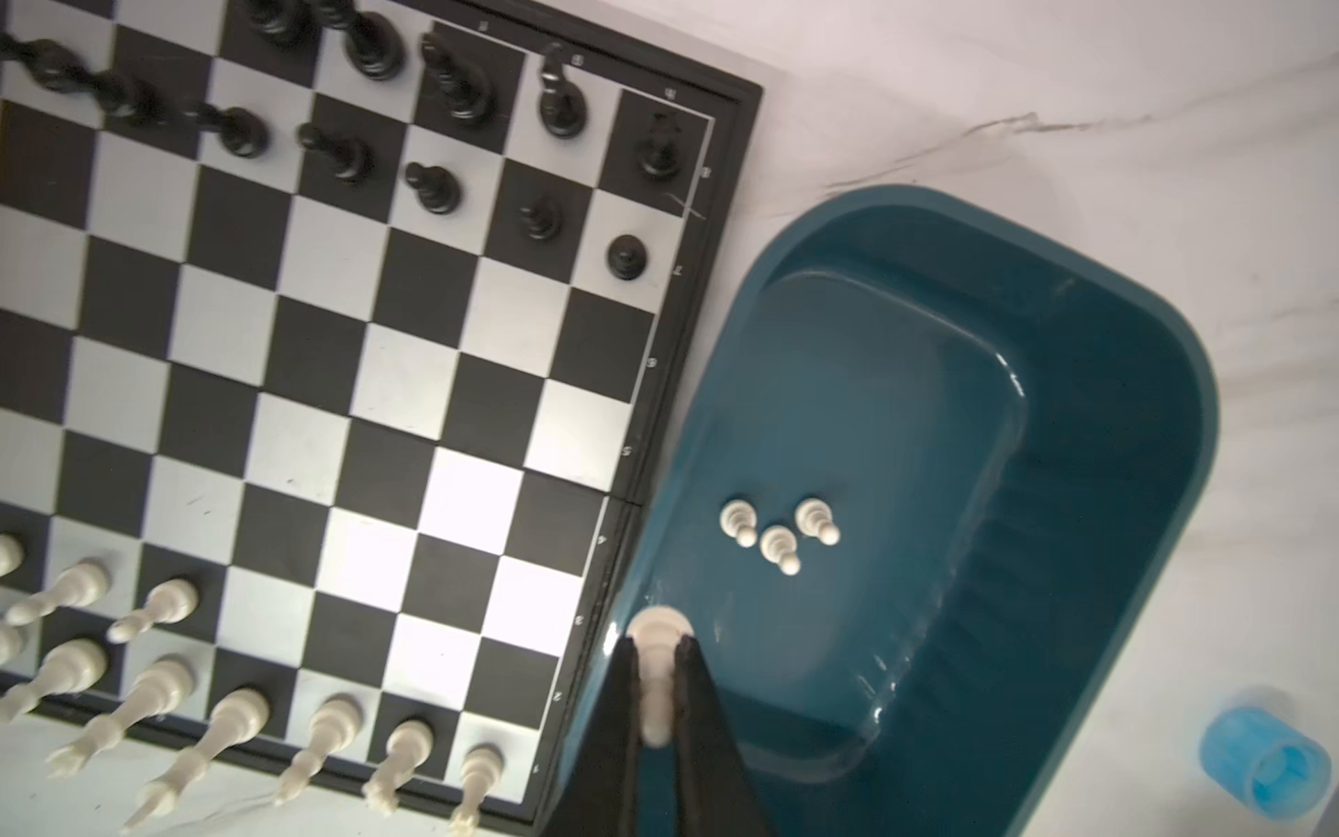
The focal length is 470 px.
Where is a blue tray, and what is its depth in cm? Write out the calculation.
Position in the image: (1189, 406)
Edge pixels: (687, 423), (1123, 642)
Apparent span = sqrt((1123 - 687)^2 + (642 - 423)^2) = 488 px
Real span ≈ 16.4 cm
Distance from the camera = focal length * real span / apparent span = 470 * 16.4 / 488 = 15.8 cm
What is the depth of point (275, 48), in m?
0.169
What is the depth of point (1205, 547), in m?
0.227
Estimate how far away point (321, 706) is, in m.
0.200
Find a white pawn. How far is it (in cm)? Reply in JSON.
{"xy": [657, 674], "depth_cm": 8.5}
